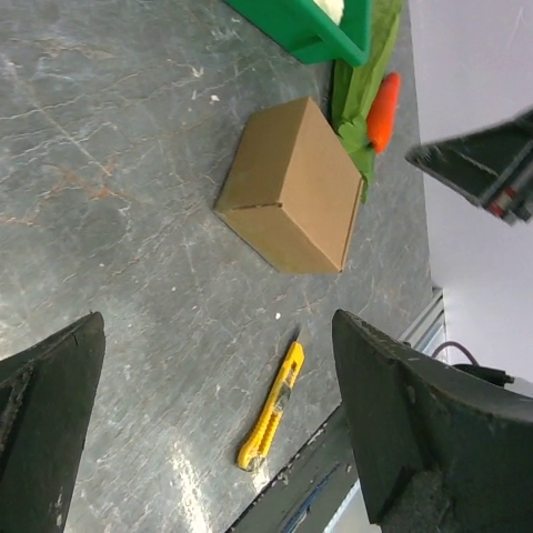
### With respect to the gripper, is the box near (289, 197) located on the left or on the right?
right

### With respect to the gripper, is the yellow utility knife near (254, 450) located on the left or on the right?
right

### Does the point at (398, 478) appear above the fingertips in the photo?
no

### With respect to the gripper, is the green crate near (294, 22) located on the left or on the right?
right

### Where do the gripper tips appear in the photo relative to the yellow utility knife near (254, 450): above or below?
above

